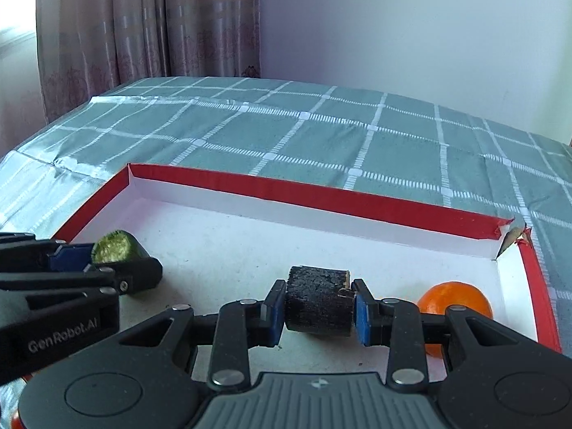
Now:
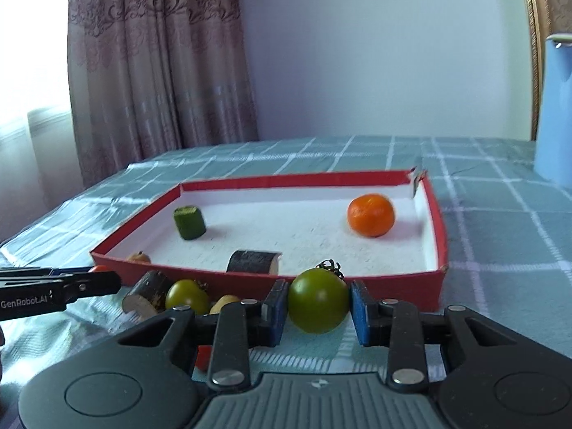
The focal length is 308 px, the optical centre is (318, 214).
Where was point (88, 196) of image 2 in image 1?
[35, 145]
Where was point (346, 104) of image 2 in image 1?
[368, 43]
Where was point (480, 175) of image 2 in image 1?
[558, 214]
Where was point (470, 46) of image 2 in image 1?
[528, 16]
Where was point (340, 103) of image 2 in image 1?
[361, 41]
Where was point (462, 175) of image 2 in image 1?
[540, 210]
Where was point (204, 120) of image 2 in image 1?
[197, 39]
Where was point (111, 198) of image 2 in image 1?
[56, 155]
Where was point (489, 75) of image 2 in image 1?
[542, 55]
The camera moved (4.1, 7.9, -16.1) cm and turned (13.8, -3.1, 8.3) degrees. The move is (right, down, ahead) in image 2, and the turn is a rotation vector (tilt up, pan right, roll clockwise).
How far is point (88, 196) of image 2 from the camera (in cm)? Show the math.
Same point in image 1: (35, 145)
Lens distortion: too large to triangulate
Depth by eye ≈ 53.8 cm
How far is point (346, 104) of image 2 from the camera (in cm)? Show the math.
Same point in image 1: (368, 43)
Lens distortion: too large to triangulate
Depth by eye ≈ 119.9 cm
